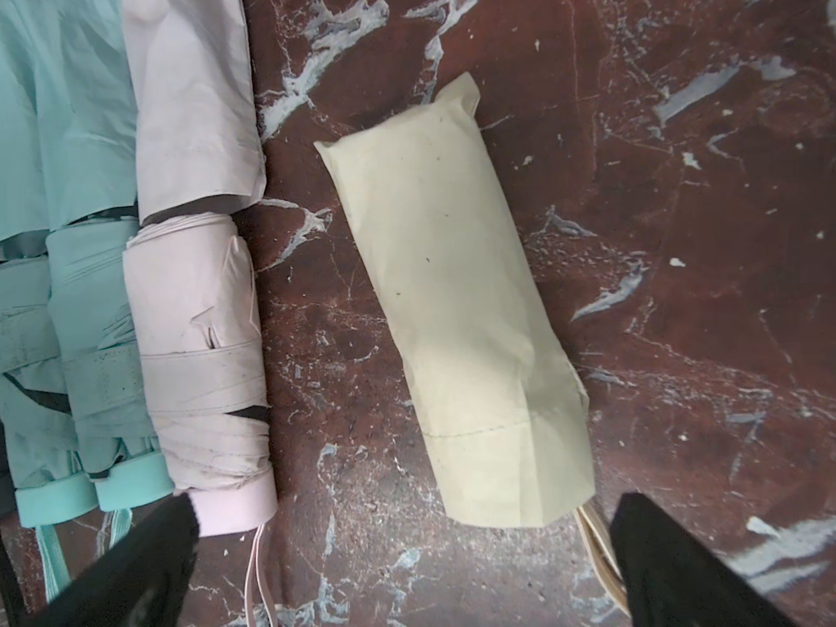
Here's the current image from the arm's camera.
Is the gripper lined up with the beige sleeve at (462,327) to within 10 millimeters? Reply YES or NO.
NO
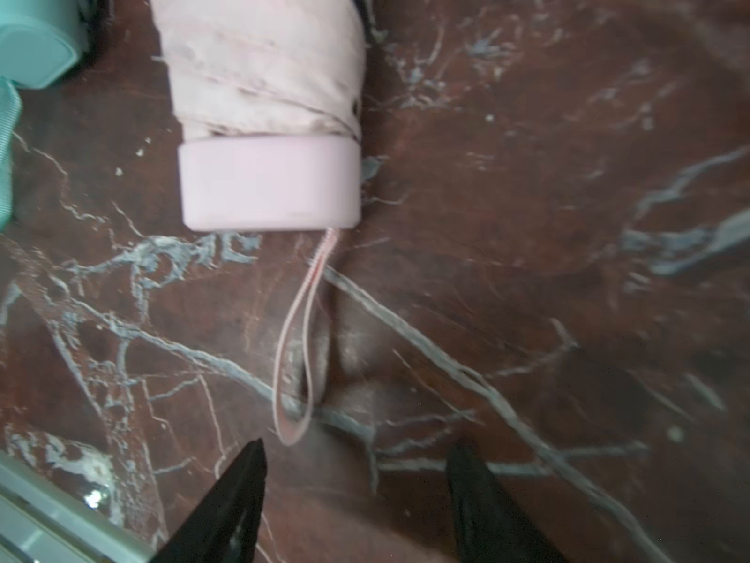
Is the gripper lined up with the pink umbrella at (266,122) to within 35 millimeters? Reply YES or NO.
NO
